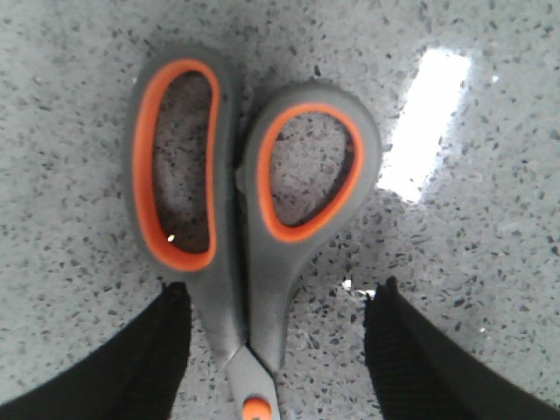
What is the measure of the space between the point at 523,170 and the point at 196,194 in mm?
103

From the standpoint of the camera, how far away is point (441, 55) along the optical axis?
0.420ft

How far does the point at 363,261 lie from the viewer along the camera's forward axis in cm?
14.3

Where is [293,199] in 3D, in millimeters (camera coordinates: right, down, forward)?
(4, 2, 141)

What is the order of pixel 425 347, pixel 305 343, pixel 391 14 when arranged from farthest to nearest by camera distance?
pixel 305 343, pixel 391 14, pixel 425 347

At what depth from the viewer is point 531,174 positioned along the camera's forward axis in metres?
0.132

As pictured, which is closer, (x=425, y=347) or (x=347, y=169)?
(x=425, y=347)

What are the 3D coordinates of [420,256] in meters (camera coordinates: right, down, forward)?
(0.045, 0.021, 0.140)

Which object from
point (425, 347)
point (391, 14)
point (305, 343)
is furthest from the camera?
point (305, 343)

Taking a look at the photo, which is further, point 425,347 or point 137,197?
point 137,197

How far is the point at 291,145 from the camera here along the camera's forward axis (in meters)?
0.138

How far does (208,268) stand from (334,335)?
0.162 ft

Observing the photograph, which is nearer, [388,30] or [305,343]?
[388,30]

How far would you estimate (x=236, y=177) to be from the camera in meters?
0.133

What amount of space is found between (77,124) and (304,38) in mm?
78

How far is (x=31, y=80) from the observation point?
0.141 m

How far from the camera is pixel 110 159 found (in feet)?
0.472

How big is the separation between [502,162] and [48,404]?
0.129 metres

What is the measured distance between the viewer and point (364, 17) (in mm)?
128

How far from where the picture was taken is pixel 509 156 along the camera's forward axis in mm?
132

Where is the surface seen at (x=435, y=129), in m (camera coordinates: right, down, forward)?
(0.047, -0.019, 0.132)

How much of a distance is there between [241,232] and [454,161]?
7.0 cm
